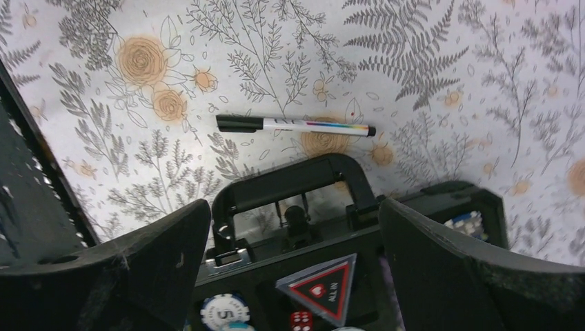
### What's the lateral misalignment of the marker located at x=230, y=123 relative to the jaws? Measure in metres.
About 0.055 metres left, I think.

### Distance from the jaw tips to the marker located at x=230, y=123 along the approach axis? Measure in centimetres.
Around 11.2 centimetres forward.

